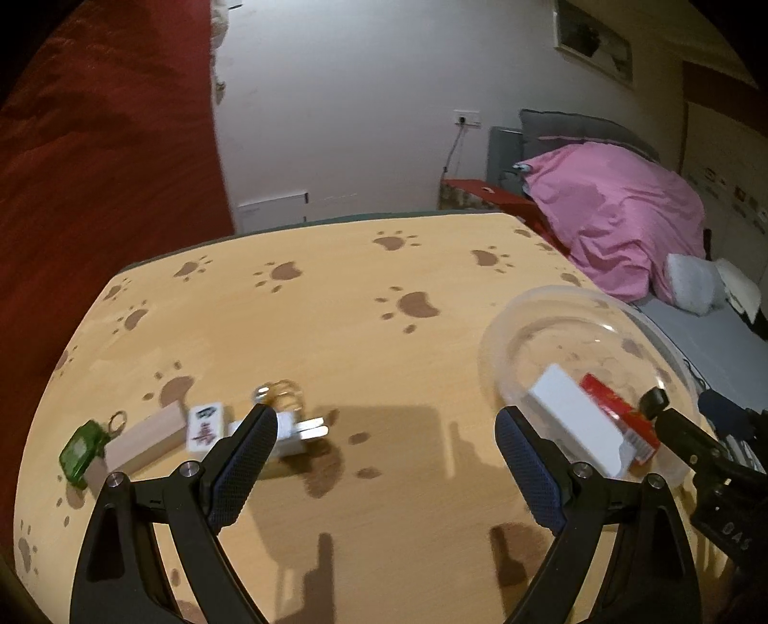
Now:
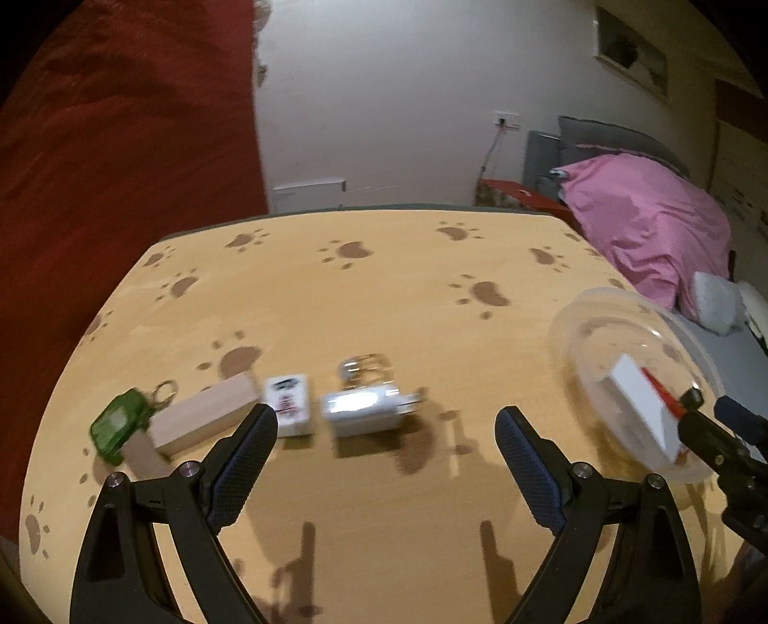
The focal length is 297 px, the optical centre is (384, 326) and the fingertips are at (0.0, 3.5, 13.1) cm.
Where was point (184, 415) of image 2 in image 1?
[133, 441]
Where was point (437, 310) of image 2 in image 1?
[358, 328]
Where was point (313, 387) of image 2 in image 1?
[232, 413]
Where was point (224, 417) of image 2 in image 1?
[161, 443]
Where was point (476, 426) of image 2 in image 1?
[386, 448]
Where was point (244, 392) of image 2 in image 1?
[177, 419]
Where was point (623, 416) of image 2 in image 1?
[550, 432]
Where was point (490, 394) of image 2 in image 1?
[405, 414]
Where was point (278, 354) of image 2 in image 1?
[207, 383]
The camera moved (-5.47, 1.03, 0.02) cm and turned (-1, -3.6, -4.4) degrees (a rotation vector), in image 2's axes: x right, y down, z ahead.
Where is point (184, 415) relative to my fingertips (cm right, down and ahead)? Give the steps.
Same point in image 1: (133, 441)
Lens distortion: too large to triangulate
Estimated depth: about 16.6 cm
Right of the camera: about -14.0 cm
Down from the camera: about 6.2 cm
From the fingertips = (right, down, depth) - fingertips = (-14.0, 6.2, 16.6) - (0.0, 3.5, 13.1) = (-14.0, 2.7, 3.5) cm
Between the fingers? no
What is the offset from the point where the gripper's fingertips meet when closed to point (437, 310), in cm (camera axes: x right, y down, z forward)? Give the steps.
Same point in image 1: (358, 328)
Lens distortion: small
Without the rotation = (358, 328) rotated by (1, 3.6, 4.4) degrees = (377, 322)
Disparity in x = 377 - 437 = -60 px
Pixels from centre = 377 - 384 = -7 px
Depth = (focal length * move right - pixels from centre * move ahead) / disparity = (297 * (-5.47) - (-7) * 0.02) / (-60) = (-1624.59 - (-0.14)) / (-60) = -1624.45 / (-60) = 27.1 cm
Right of the camera = (x - centre x) * depth / focal length = (437 - 384) * 27.1 / 297 = 4.8 cm
Down from the camera = (y - centre y) * depth / focal length = (310 - 326) * 27.1 / 297 = -1.5 cm
From the fingertips = (right, down, depth) - fingertips = (4.8, -1.5, 27.1) - (0.0, 3.5, 13.1) = (4.8, -5.0, 14.0) cm
Between the fingers? no
